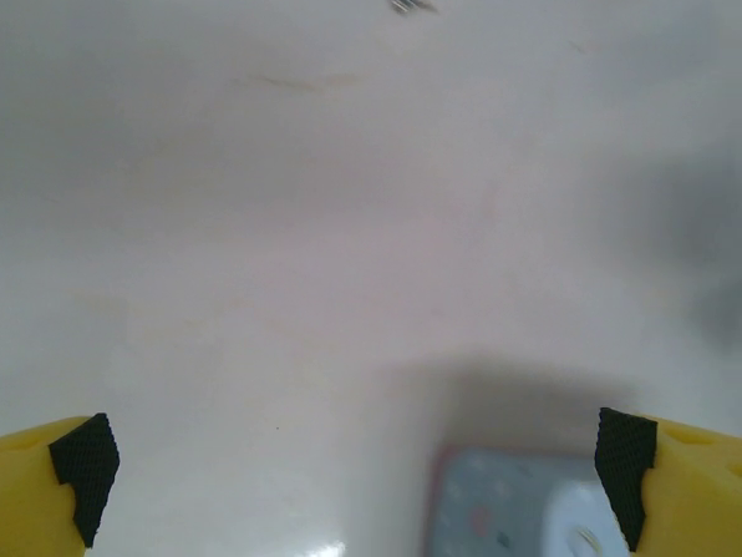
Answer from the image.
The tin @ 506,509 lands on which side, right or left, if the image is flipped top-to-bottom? Right.
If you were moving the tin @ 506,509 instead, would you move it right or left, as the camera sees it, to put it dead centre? Left.
